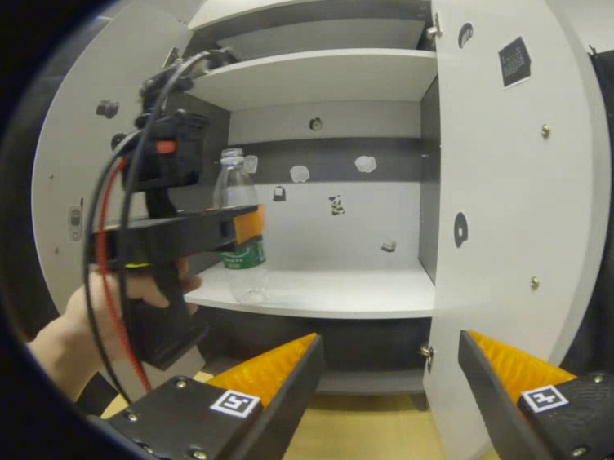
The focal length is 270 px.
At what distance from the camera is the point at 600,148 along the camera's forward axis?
53 mm

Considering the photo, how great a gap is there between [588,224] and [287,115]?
0.685m

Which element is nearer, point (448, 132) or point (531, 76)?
point (531, 76)

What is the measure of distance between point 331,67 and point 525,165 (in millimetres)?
420

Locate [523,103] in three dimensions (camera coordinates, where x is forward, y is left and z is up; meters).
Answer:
(0.107, -0.134, 0.100)

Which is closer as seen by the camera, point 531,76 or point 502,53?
point 531,76

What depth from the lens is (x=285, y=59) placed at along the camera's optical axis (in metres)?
0.365

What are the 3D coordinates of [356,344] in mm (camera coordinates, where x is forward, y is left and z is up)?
(577, -104, -320)

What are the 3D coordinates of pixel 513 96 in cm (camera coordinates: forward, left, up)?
(11.8, -13.6, 11.3)

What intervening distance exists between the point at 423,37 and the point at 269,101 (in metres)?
0.419

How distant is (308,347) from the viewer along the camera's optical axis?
5.18 inches

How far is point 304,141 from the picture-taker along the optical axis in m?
0.631

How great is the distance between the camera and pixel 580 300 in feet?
0.231

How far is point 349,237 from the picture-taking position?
642 mm

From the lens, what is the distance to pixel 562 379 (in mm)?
47

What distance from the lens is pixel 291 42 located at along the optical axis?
0.513 metres

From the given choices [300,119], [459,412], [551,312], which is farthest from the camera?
[300,119]

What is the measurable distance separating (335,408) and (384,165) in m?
0.685

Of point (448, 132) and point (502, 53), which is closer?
point (502, 53)

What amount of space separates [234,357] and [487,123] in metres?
0.700

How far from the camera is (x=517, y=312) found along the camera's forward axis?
0.126 metres

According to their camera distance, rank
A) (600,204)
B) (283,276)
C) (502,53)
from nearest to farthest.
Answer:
(600,204) < (502,53) < (283,276)

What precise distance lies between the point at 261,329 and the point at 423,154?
664 millimetres
